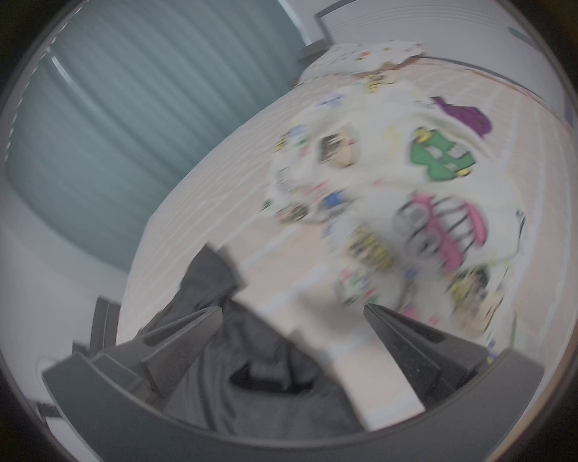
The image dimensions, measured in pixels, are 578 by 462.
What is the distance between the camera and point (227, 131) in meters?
1.120

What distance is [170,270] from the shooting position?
13.58 inches

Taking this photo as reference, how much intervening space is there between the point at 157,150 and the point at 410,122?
1568 millimetres

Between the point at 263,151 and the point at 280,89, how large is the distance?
1.188 m

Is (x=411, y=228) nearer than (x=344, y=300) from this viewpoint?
Yes

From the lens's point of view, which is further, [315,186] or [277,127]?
[277,127]

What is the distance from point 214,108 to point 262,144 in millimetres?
997

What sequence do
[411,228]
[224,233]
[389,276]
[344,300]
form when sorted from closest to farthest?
[411,228] < [389,276] < [344,300] < [224,233]

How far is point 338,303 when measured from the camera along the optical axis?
0.139 m

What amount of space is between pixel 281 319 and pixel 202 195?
1.591ft

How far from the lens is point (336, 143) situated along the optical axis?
11.2 cm

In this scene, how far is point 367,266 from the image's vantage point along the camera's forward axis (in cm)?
10.6

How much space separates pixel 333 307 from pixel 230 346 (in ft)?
0.431

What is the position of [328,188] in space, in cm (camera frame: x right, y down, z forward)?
(3.1, -3.4, 11.9)

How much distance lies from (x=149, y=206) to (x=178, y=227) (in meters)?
1.256

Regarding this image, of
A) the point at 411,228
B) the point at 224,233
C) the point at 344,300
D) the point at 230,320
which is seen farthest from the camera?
the point at 224,233

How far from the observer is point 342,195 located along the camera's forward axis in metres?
0.106

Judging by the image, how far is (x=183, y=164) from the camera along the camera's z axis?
1.133 m

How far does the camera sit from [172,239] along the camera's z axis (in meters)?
0.439

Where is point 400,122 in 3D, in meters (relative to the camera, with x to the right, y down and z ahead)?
(0.078, -0.076, 0.080)

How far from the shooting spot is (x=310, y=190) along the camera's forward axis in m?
0.130

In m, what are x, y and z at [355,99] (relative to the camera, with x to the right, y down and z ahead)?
(0.061, -0.121, 0.109)
